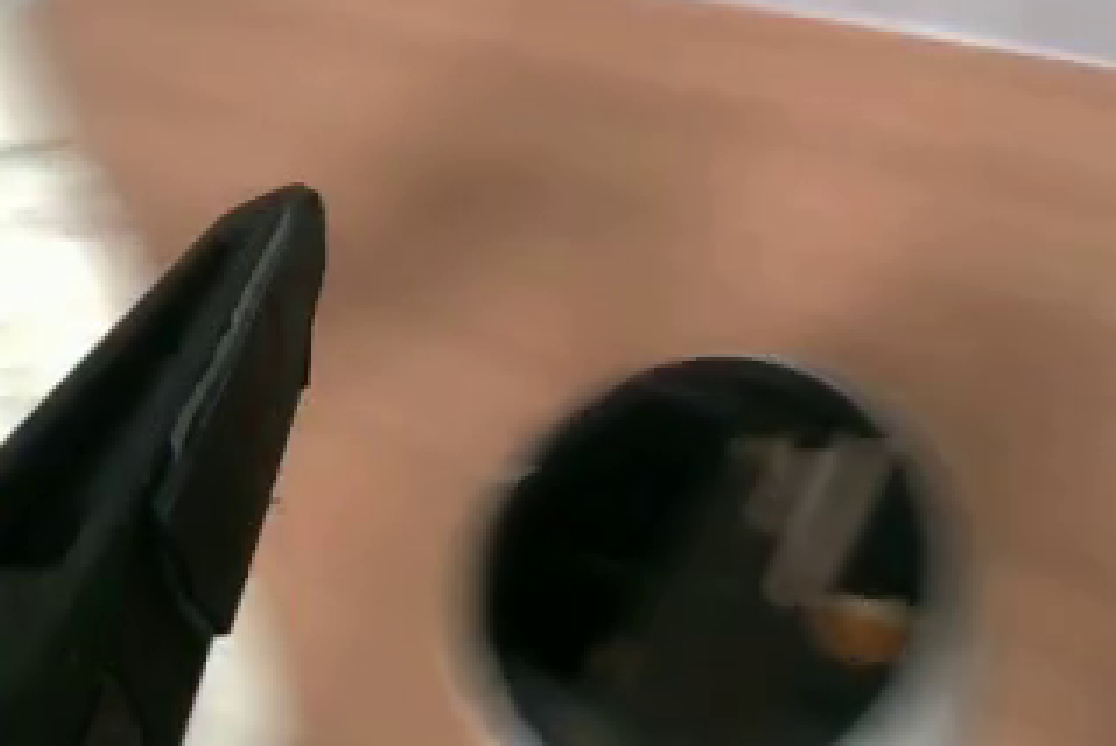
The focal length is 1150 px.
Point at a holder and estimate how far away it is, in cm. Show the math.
Location: (697, 572)
Edge pixels: (470, 607), (960, 607)
Span in the image = 960 − 470 = 490 px
Physical span ≈ 13.9 cm
Depth = focal length × physical span ÷ span in the image = 1150 × 13.9 ÷ 490 = 32.6 cm
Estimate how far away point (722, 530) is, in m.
0.343
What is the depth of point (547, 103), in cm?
82.8
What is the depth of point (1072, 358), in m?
0.594
